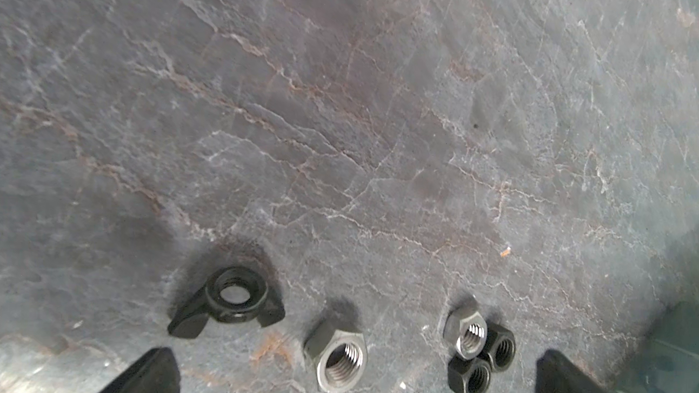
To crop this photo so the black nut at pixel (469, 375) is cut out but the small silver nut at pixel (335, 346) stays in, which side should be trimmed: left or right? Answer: right
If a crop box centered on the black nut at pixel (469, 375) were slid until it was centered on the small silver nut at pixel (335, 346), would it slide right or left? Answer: left
